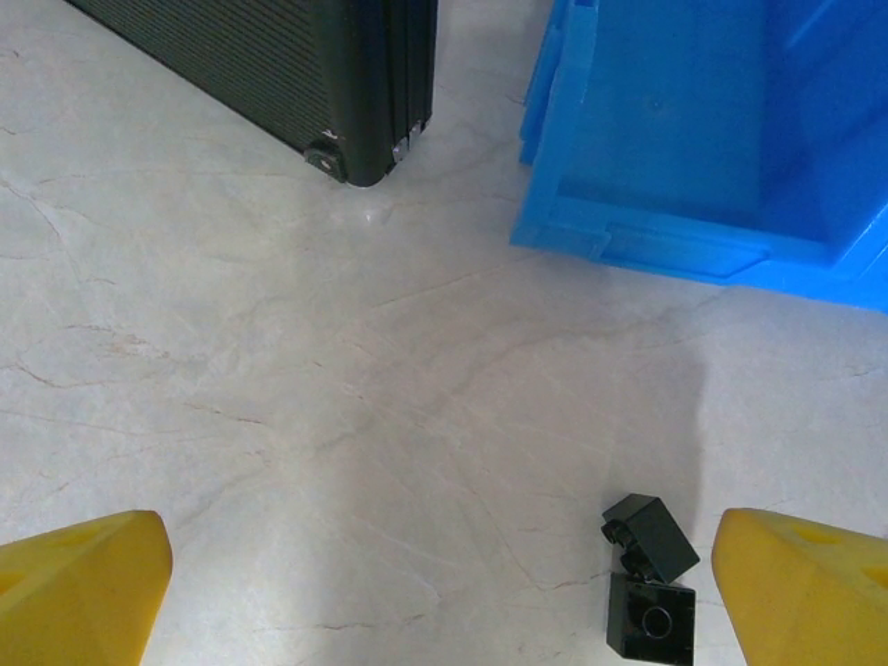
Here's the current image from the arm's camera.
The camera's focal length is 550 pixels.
<question>how much left or right till im lined up with the black case at column 330, row 75</question>
<answer>3.9 centimeters left.</answer>
<question>Compute the x-y correction (end-effector frame, no approach) needed to point the gripper at the blue tray at column 704, row 138.</question>
<answer>15.6 centimeters right, then 3.7 centimeters up.</answer>
<question>In gripper-forward terms, how far away is the blue tray at column 704, row 138 from the tips?</question>
<answer>About 26.4 centimeters.</answer>
